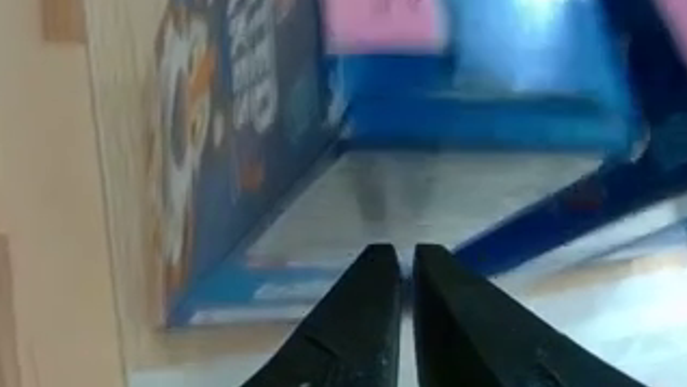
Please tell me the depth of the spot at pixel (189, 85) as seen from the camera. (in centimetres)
13.7cm
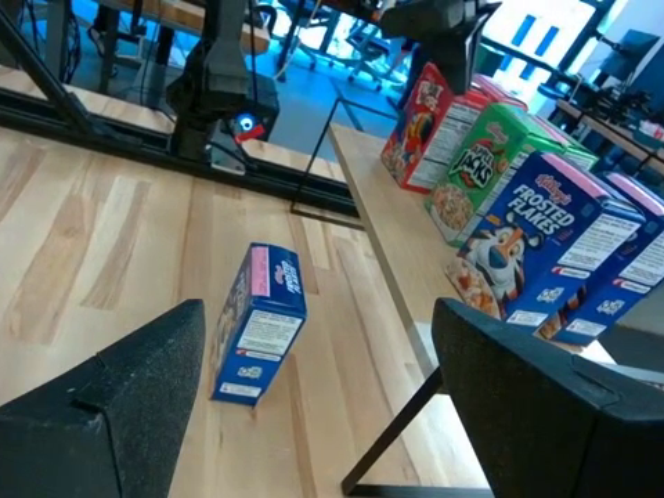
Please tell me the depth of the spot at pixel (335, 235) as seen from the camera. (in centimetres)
66.6cm
